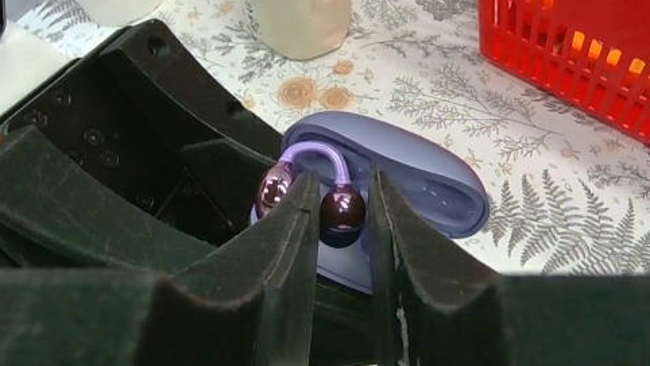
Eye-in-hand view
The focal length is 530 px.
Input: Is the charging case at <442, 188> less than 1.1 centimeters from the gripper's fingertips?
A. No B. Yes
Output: A
